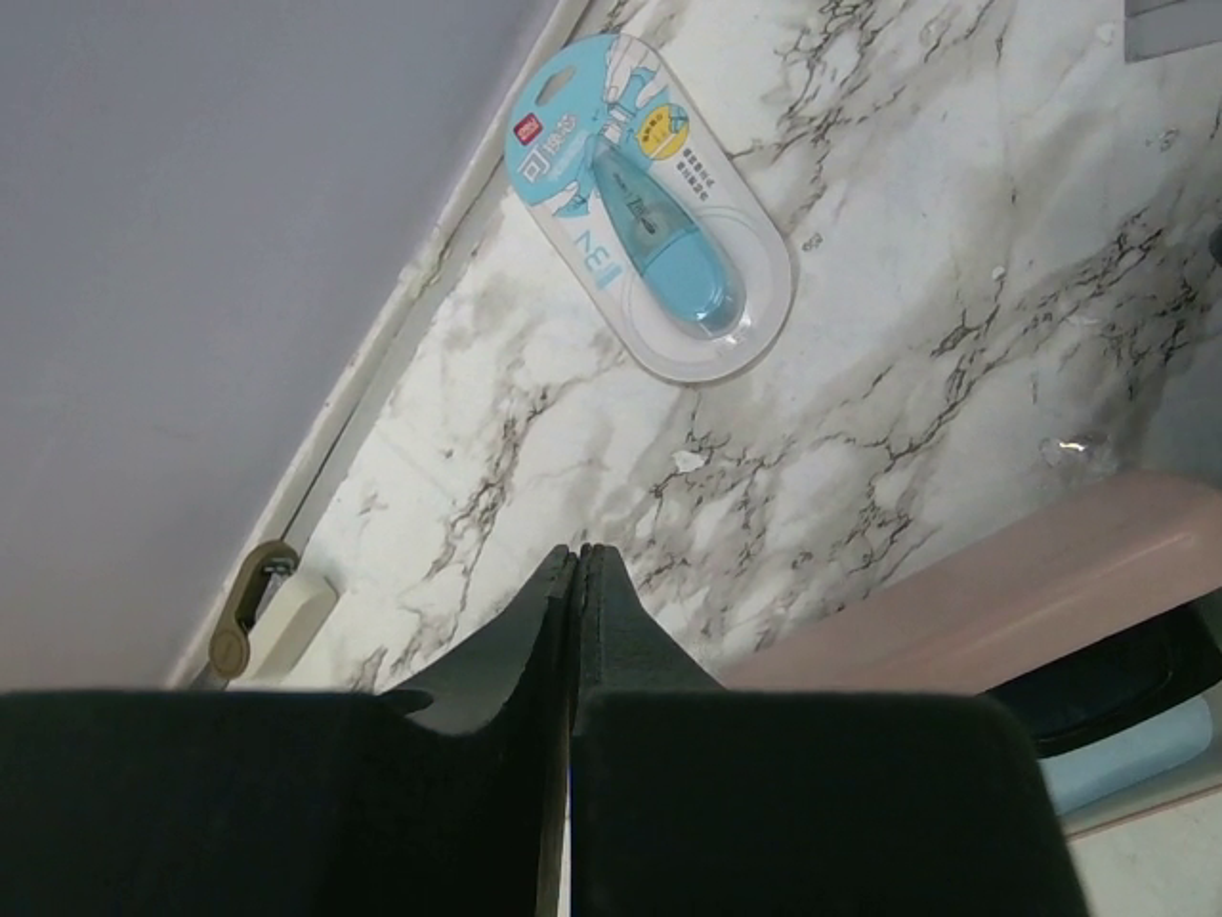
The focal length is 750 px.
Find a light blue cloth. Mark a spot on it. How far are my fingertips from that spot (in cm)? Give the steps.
Where the fingertips would meet: pixel (581, 561), depth ≈ 14.9 cm
Light blue cloth: pixel (1083, 774), depth ≈ 21.8 cm
Forward = object depth - fingertip depth = 21.8 - 14.9 = 6.9 cm
Right of the fingertips ≈ 14.4 cm
Down from the fingertips ≈ 7.2 cm
Total distance = √(forward² + right² + down²) = √(6.9² + 14.4² + 7.2²) = 17.5 cm
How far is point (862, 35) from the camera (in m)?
0.267
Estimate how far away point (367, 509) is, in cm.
35.7
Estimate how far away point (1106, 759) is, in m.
0.216
